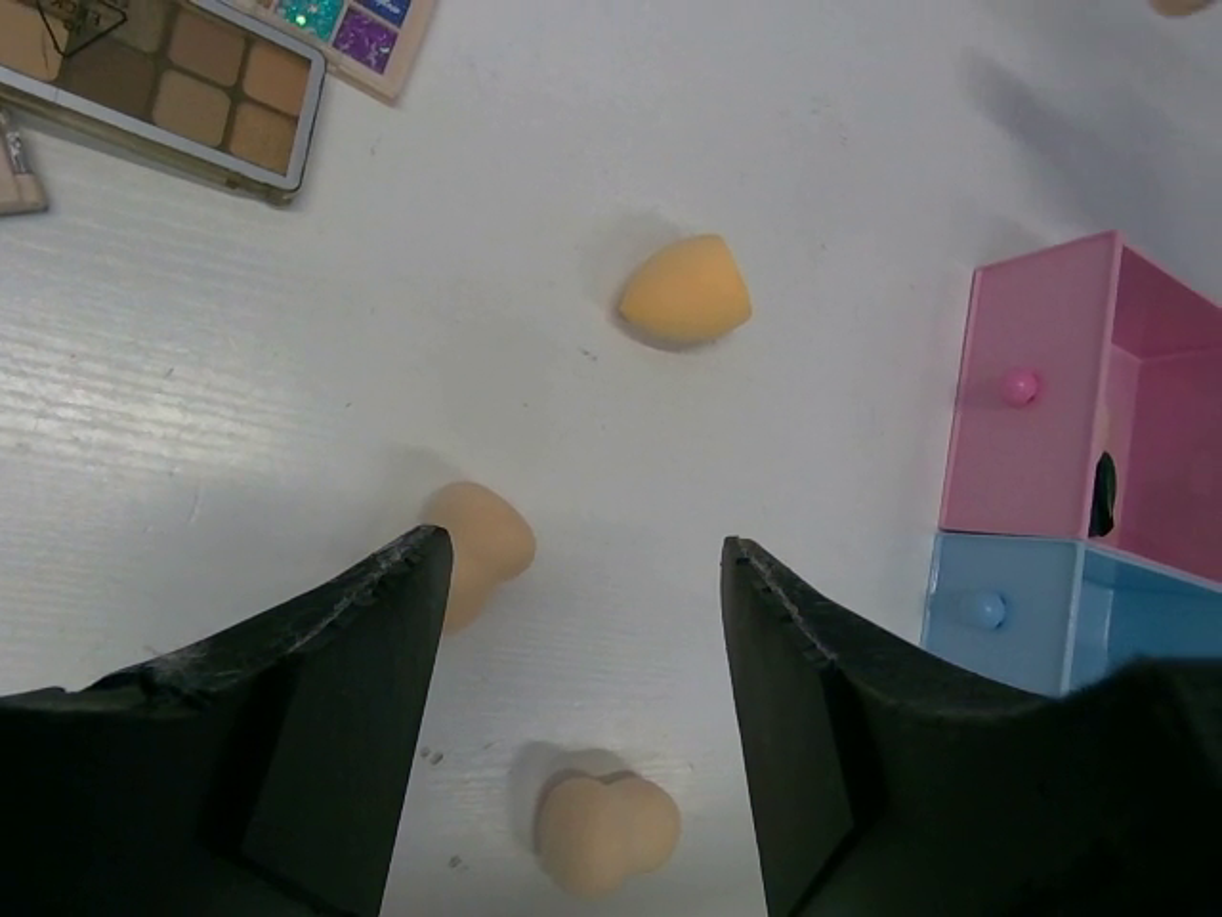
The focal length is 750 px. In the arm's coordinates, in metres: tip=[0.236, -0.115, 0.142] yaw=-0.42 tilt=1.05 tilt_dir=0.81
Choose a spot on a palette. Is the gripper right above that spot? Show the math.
Palette: pixel (197, 86)
Spot straight below the gripper: (406, 534)
Error right in the image ≈ -0.072 m
Error up in the image ≈ 0.136 m
Image right, in the arm's axes = (cos(yaw), sin(yaw)) = (cos(-0.42), sin(-0.42)) = (0.913, -0.408)
Image up, in the arm's axes = (-sin(yaw), cos(yaw)) = (0.408, 0.913)
Move = error right × image right + error up × image up = -0.072 × (0.913, -0.408) + 0.136 × (0.408, 0.913) = (-0.010, 0.154) m
Target = tip + move = (0.236, -0.115) + (-0.010, 0.154) = (0.226, 0.039) m
Length of the move = √((-0.010)² + 0.154²) = 0.154 m
Lined up (within 0.02 m)? 0.154 ≥ 0.02, so no
